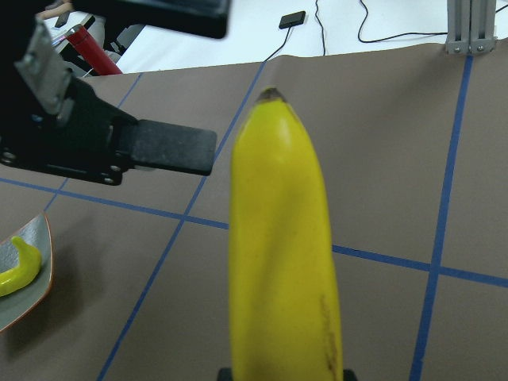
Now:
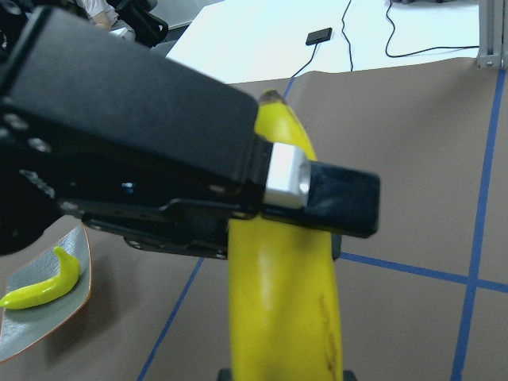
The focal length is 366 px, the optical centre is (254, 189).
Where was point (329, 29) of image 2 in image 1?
[303, 13]
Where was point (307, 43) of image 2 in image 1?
[280, 26]
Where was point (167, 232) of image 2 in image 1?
moved
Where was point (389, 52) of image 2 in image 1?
[361, 38]
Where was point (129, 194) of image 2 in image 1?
moved
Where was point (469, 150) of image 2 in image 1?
[436, 137]
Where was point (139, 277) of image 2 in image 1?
[104, 267]
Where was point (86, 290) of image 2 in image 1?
[46, 282]
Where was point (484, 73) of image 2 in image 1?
[452, 59]
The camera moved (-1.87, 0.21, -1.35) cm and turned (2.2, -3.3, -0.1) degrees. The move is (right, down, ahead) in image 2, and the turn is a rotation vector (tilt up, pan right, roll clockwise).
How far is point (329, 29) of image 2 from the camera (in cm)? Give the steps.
In image 1: (303, 13)
Lens distortion: small
Without the rotation = (303, 13) rotated by (-2.2, 3.3, 0.1) degrees = (324, 29)
Shift in x = 324 − 329 = -5 px, too small to triangulate
Estimated depth ≈ 105.8 cm
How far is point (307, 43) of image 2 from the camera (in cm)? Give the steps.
In image 1: (280, 26)
Lens distortion: small
Without the rotation = (280, 26) rotated by (-2.2, 3.3, 0.1) degrees = (301, 42)
Shift in x = 301 − 307 = -6 px, too small to triangulate
Estimated depth ≈ 107.4 cm
